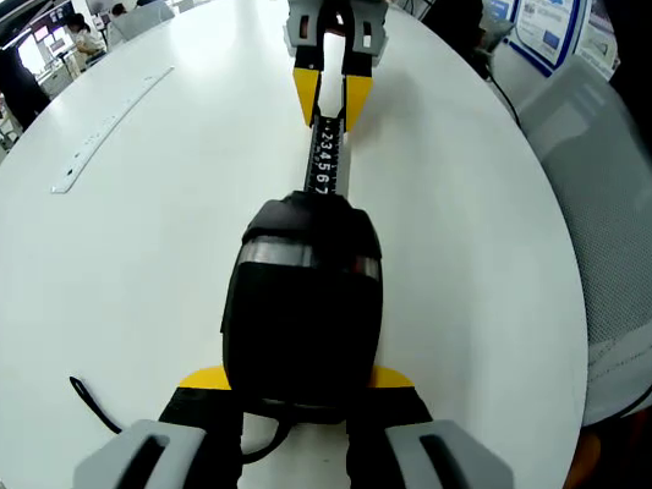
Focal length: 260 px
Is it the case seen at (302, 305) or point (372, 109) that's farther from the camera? Point (372, 109) is the more distant one.
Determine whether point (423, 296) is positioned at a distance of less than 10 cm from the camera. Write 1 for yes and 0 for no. 0
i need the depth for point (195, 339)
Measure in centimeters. Looks like 13.1 cm.
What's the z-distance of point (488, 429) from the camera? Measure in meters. Maybe 0.111 m.
